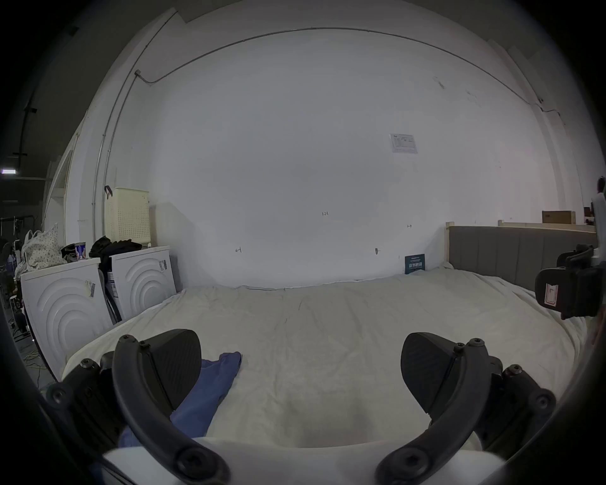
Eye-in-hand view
Query: How much distance separates the camera from the surface at column 391, row 320? Use a full sentence.
Result: From where the picture was taken, the surface at column 391, row 320 is about 56.6cm away.
Query: Let me check the distance from the surface at column 391, row 320 to the surface at column 454, row 192. Use a full sentence.
Result: The 3D distance between the surface at column 391, row 320 and the surface at column 454, row 192 comes to 126.8cm.
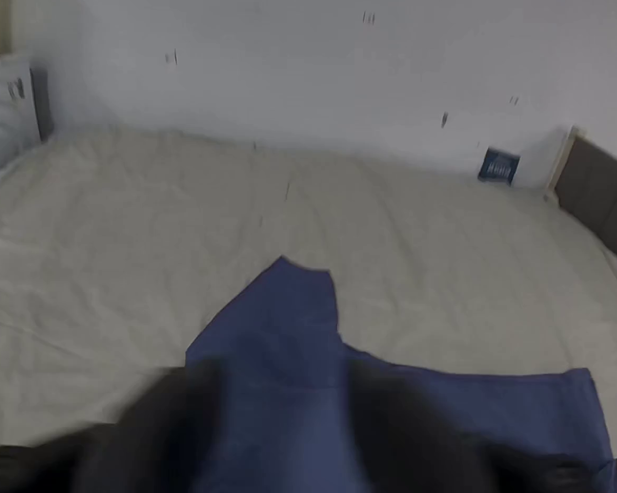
Query: How much distance separates the camera from the surface at column 433, row 201? Use a full sentence.
Result: From where the picture was taken, the surface at column 433, row 201 is about 75.1cm away.
Query: Let me check the distance from the surface at column 106, row 18 to the surface at column 433, row 201. Use a full sentence.
Result: The 3D distance between the surface at column 106, row 18 and the surface at column 433, row 201 comes to 125.9cm.
